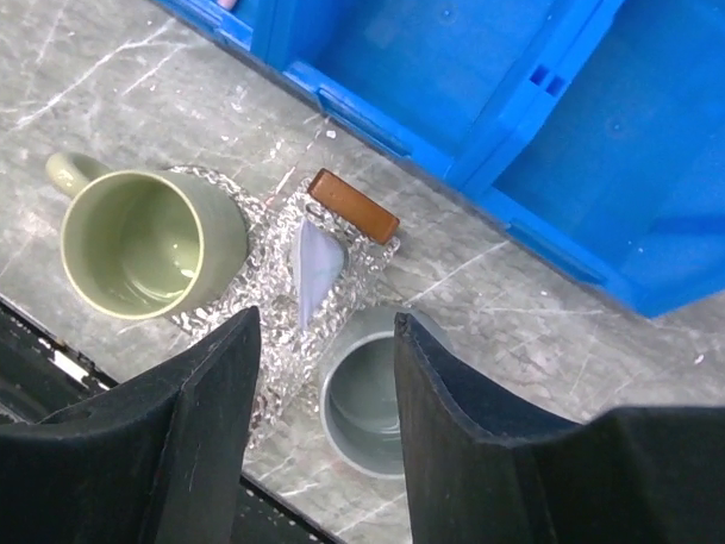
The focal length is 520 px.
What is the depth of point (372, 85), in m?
0.389
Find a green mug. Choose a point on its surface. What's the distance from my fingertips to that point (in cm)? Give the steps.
Where the fingertips would meet: pixel (323, 320), depth ~ 14.9 cm
Green mug: pixel (154, 227), depth ~ 39.2 cm
Ahead = object depth - fingertip depth = 39.2 - 14.9 = 24.3 cm
Right of the fingertips ~ -13.8 cm
Down from the fingertips ~ -4.0 cm
Total distance = sqrt(ahead**2 + right**2 + down**2) = sqrt(24.3**2 + (-13.8)**2 + (-4.0)**2) = 28.2 cm
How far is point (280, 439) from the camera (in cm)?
40.6
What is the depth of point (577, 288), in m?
0.392
